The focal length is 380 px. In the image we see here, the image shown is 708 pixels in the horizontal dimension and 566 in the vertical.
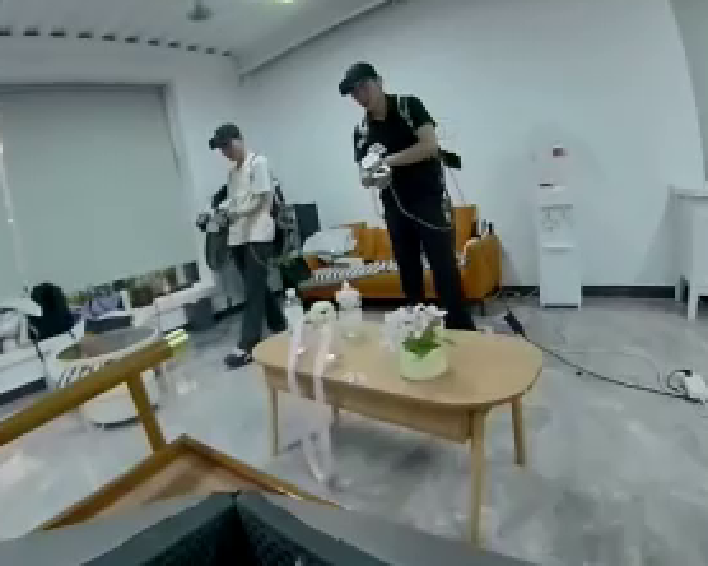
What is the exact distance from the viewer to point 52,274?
2594 mm

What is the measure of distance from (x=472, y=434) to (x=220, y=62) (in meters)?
4.37

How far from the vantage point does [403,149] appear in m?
1.99

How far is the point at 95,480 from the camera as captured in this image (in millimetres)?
1284

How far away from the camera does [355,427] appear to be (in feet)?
5.46

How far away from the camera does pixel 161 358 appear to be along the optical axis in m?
0.41

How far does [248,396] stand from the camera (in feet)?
6.65

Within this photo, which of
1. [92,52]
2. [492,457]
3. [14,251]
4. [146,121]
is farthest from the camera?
[146,121]

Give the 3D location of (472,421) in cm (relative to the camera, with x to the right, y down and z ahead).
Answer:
(30.6, 33.9, 95.8)

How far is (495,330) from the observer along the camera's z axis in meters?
2.56

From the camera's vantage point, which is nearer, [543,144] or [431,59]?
[543,144]

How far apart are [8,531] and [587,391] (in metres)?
2.55

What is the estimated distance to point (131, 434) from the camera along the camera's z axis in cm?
164.9

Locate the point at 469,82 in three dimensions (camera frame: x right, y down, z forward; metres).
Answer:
(0.993, -1.598, 3.063)

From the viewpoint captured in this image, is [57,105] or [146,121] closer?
[57,105]

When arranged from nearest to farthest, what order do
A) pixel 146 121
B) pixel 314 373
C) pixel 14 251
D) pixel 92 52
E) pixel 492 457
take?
pixel 314 373
pixel 492 457
pixel 14 251
pixel 92 52
pixel 146 121

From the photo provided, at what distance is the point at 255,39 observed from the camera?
372.6cm

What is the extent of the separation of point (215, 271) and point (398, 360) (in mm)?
3065

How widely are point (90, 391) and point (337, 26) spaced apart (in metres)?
4.05

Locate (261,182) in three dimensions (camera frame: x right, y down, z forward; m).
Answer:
(-0.589, -0.675, 2.469)

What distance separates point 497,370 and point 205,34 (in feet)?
12.88

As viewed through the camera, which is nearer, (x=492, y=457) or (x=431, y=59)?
(x=492, y=457)

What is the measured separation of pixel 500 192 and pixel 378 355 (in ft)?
8.02
